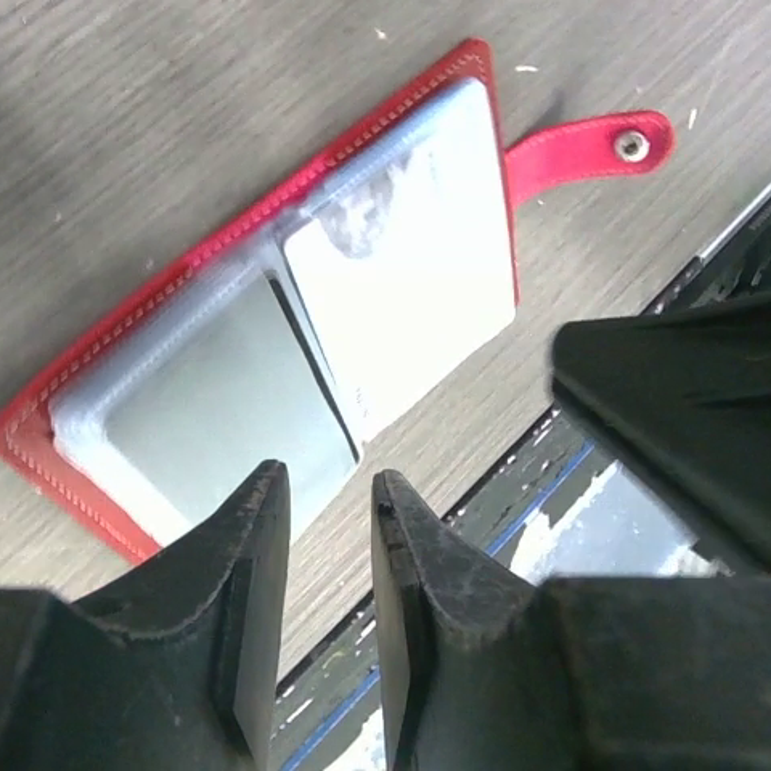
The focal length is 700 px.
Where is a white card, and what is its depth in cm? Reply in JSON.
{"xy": [403, 281], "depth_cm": 20.2}
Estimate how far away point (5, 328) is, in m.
0.140
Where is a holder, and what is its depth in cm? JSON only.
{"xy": [222, 262], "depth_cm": 15.9}
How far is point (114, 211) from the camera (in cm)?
14.3
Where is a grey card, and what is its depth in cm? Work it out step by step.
Pixel: (219, 402)
Edges: (125, 508), (310, 351)
Apparent span = sqrt((310 - 125)^2 + (508 - 351)^2) = 243 px
Real span ≈ 6.0 cm
Distance = focal length * real span / apparent span = 700 * 6.0 / 243 = 17.3 cm
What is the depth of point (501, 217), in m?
0.217
